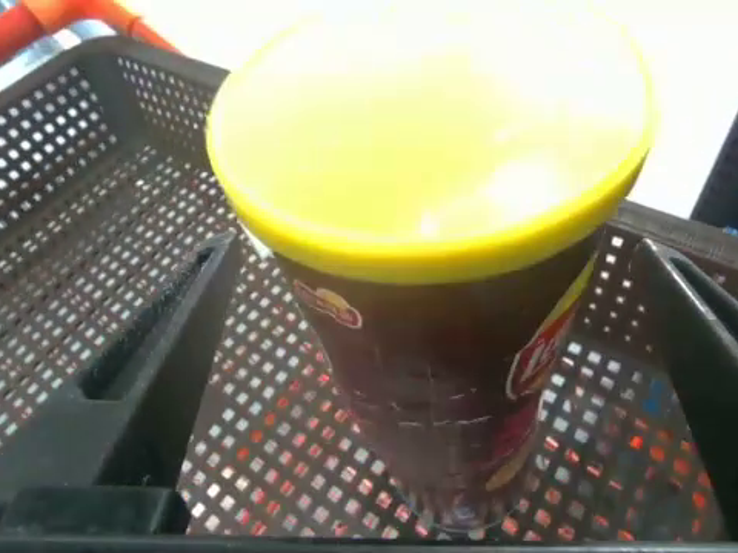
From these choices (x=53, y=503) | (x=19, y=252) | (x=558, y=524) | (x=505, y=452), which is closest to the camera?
(x=53, y=503)

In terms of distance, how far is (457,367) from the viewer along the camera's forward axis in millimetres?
113

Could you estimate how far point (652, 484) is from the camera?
0.245 metres

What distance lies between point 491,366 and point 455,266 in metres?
0.039

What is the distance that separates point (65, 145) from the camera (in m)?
0.429

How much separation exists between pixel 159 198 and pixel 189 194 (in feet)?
0.087

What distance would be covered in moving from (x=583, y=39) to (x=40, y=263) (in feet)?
1.424

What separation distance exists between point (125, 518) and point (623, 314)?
0.264m

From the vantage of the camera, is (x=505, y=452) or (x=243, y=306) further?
(x=243, y=306)

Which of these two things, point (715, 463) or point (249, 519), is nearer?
point (715, 463)

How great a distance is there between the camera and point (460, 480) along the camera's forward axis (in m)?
0.175

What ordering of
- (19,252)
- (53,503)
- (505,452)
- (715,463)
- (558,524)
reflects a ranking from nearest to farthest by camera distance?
(53,503) < (715,463) < (505,452) < (558,524) < (19,252)

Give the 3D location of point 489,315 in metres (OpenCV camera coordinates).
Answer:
(0.024, 0.008, 0.099)

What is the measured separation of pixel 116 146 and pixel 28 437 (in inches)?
17.10

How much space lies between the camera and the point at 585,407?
0.269 meters

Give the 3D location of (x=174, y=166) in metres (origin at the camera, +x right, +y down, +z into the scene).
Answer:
(-0.165, -0.094, 0.440)

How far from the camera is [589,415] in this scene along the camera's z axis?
26.7 cm

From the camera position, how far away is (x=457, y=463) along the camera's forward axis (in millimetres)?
161

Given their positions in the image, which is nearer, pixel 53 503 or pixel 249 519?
pixel 53 503

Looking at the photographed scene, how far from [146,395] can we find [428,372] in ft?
0.193

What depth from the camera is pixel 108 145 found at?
1.468ft

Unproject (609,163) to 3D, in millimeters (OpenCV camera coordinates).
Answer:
(41, -19, 84)

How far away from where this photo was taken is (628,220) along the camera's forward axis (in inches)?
9.51
